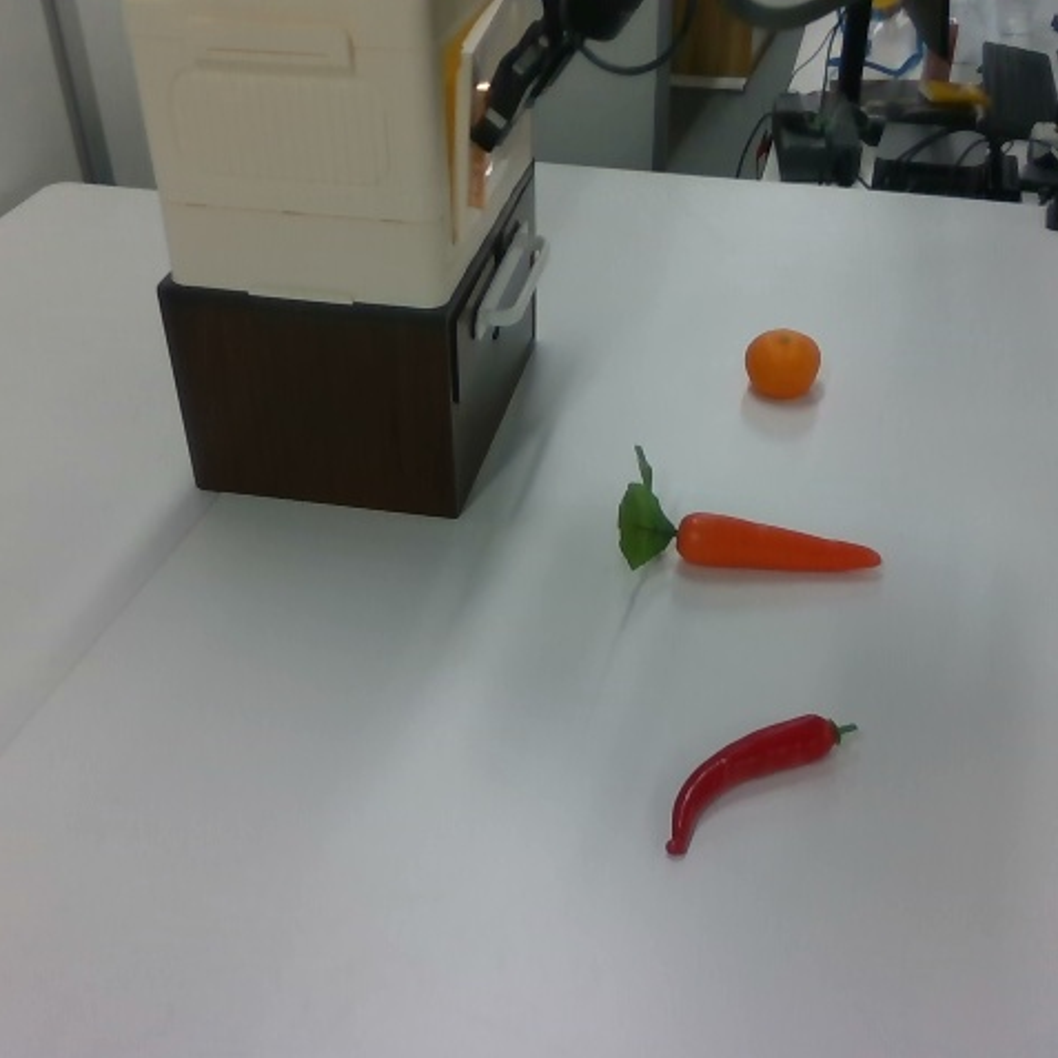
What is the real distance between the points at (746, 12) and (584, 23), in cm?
15.3
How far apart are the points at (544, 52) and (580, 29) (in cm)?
3.0
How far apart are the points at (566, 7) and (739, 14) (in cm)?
15.1
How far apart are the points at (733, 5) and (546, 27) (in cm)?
16.8
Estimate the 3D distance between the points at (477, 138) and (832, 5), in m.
0.318
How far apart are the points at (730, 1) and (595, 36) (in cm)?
14.9
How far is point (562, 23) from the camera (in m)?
0.965
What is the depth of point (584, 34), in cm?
97.0
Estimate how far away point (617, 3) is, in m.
0.954
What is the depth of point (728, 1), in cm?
84.9
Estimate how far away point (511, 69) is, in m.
0.972
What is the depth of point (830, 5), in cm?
83.1
